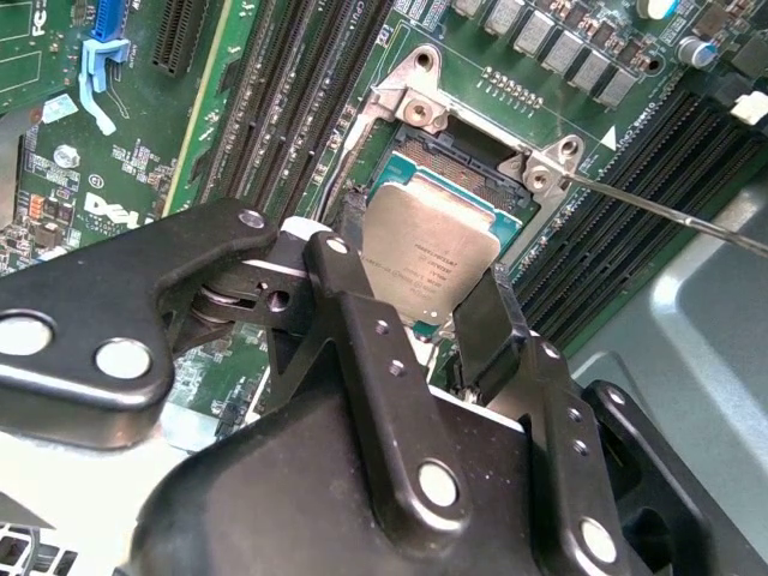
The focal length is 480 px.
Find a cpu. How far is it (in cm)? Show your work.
Position in the image: (426, 246)
Edge pixels: (364, 213), (479, 279)
Span in the image = √((479 - 364)² + (279 - 213)²) = 133 px
Actual span ≈ 4.3 cm
Depth = focal length × actual span / span in the image = 480 × 4.3 / 133 = 15.5 cm
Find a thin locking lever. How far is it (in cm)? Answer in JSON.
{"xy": [672, 215], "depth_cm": 11.7}
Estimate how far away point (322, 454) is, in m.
0.06
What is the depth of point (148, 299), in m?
0.07
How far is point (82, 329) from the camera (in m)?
0.06
